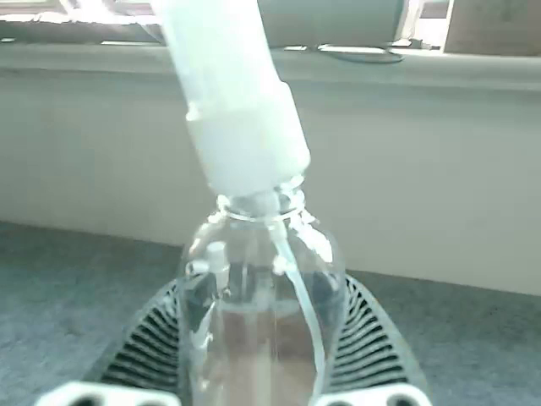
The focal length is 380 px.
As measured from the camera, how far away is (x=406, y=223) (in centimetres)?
47.1

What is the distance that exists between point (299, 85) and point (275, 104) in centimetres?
37.1

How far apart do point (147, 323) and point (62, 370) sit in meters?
0.324

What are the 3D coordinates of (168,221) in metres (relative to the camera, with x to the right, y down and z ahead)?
(-0.163, 0.026, 0.556)

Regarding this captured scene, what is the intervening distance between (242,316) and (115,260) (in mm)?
478

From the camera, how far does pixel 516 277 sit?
46.2 centimetres

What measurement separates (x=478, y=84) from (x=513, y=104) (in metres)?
0.049

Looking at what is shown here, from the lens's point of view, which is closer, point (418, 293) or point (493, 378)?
point (493, 378)

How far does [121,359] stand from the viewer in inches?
3.28

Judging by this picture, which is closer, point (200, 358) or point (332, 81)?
point (200, 358)

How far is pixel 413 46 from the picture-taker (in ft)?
1.327

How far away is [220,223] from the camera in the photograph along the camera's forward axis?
99mm

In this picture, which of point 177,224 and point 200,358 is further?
point 177,224

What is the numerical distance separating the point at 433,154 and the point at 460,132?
35 millimetres

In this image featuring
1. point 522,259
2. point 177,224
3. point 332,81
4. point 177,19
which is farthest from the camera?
point 177,224

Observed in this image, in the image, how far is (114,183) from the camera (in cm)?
55.6

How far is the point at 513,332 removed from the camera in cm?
40.0

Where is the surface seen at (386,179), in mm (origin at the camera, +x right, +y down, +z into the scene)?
(128, -29, 458)

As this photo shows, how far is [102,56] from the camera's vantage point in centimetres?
46.5

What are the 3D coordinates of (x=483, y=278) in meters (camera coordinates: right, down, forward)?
(0.252, 0.093, 0.472)

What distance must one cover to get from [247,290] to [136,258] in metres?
0.473

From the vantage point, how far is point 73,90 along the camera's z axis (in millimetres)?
515

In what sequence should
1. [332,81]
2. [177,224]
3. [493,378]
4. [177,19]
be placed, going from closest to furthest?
1. [177,19]
2. [493,378]
3. [332,81]
4. [177,224]
